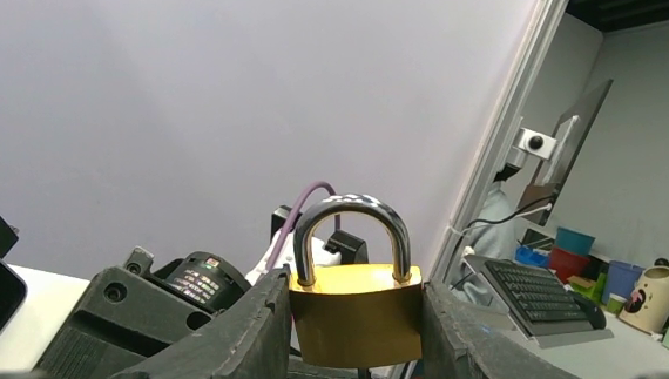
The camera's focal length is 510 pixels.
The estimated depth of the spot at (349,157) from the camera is 835 millimetres.
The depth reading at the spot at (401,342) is 130 millimetres.
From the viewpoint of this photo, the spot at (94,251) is 787 millimetres away.
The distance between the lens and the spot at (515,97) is 840 millimetres.
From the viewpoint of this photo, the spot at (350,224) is 831 millimetres away.
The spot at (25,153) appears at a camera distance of 748 millimetres.
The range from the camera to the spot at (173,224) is 799 millimetres.
